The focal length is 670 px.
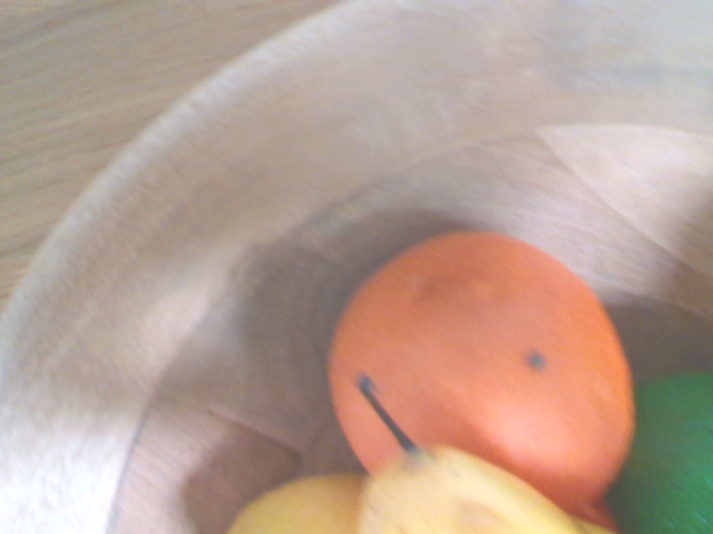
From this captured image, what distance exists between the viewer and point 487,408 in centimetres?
15.6

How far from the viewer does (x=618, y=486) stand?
6.86 inches

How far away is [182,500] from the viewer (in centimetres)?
19.4

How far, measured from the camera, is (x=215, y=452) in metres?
0.196

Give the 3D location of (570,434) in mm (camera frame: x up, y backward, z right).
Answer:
(-41, -158, 50)

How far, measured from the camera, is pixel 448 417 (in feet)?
0.515

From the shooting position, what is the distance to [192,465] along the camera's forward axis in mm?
194

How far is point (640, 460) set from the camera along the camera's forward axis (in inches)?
6.85

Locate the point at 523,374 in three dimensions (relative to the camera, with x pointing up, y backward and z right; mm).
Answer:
(-27, -159, 39)

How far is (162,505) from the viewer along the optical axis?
19.2 centimetres

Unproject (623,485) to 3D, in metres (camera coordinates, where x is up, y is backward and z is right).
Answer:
(-0.058, -0.174, 0.068)

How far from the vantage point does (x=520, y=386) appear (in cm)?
15.8
